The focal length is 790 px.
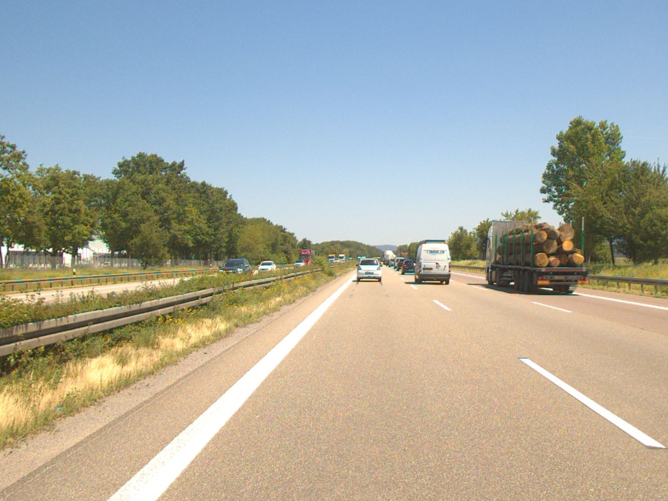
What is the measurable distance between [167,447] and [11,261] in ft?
264

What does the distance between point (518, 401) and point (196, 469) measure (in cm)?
400

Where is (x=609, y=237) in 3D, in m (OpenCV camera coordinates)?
(22.60, -1.00, 63.70)

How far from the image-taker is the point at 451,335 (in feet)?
52.5

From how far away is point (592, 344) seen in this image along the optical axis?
14571 mm

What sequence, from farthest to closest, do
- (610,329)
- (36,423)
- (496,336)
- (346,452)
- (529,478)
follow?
(610,329) → (496,336) → (36,423) → (346,452) → (529,478)

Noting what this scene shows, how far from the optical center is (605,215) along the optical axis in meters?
57.1

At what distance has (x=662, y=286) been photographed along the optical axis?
1621 inches

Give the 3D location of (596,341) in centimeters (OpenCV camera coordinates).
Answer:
(510, 168, 1508)

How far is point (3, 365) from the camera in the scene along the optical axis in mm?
9051

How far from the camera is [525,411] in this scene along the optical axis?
7939mm

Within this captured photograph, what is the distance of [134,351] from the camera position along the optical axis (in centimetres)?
1186

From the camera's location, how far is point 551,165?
2874 inches

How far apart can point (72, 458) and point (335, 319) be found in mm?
14004

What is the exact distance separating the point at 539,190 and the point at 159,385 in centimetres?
6705

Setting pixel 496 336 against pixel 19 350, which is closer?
pixel 19 350

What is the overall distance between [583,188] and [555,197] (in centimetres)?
695

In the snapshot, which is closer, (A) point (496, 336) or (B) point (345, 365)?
(B) point (345, 365)

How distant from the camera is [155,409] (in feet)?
27.2

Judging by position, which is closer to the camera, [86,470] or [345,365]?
[86,470]

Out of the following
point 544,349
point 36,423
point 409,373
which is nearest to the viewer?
point 36,423

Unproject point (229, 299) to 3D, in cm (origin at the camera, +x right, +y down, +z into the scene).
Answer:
(-278, 125, 2155)

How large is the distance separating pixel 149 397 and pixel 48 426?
183cm
